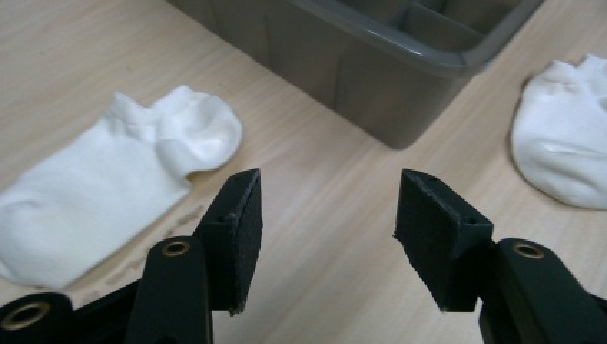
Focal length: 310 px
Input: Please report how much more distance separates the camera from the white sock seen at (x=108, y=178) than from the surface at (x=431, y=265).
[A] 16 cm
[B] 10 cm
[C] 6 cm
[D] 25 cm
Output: B
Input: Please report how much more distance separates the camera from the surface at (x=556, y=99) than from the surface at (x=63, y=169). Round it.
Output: 4 cm
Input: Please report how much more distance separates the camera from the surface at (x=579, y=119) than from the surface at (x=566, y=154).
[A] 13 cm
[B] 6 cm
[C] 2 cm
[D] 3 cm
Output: D
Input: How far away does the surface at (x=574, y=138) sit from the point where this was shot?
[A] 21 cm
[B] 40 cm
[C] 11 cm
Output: A
